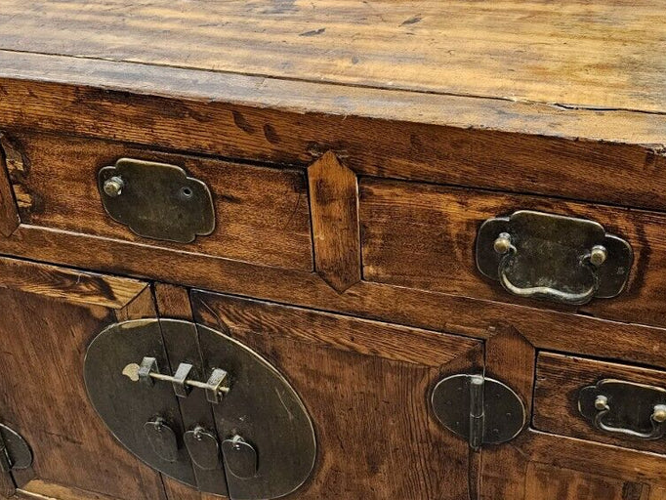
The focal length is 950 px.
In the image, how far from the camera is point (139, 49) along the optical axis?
106 centimetres

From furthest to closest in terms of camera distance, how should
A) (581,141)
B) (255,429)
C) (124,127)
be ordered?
1. (255,429)
2. (124,127)
3. (581,141)

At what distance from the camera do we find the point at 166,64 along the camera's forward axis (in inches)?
40.1

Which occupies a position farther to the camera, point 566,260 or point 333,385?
point 333,385

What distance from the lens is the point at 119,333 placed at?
1226mm

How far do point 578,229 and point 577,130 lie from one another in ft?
0.33

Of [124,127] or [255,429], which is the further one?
[255,429]

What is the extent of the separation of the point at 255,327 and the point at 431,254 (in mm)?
262

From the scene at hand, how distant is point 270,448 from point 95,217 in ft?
1.29

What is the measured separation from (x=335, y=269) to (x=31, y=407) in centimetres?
62

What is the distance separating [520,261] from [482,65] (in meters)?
0.20

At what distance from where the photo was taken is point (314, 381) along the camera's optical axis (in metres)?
1.16

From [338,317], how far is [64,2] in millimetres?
531

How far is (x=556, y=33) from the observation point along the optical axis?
1.03 metres

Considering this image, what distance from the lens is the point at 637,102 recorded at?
0.89 m

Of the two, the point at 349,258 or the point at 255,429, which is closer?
the point at 349,258

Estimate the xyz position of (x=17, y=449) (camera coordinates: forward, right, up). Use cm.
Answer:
(148, -50, -32)

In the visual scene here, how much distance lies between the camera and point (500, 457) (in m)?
1.12

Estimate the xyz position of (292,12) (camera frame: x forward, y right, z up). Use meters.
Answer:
(1.12, -0.05, 0.28)

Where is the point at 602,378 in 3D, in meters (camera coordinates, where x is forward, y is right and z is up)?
(1.00, 0.28, -0.14)

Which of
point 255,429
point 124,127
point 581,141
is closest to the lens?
point 581,141

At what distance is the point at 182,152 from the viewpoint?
101cm

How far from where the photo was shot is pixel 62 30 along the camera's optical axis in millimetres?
1115
